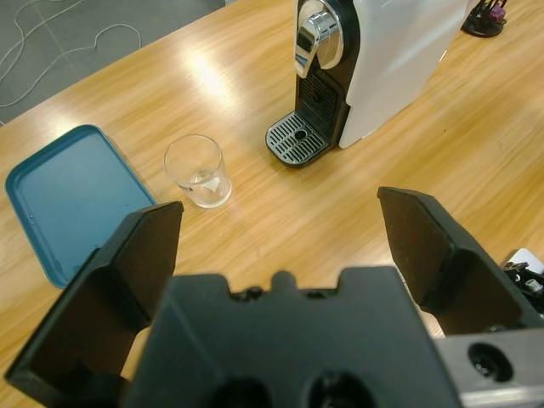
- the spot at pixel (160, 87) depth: 45.5 cm
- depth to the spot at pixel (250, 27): 50.5 cm
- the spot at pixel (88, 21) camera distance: 159.4 cm
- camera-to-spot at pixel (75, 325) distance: 6.2 cm
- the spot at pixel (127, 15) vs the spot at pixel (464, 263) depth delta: 153.1 cm
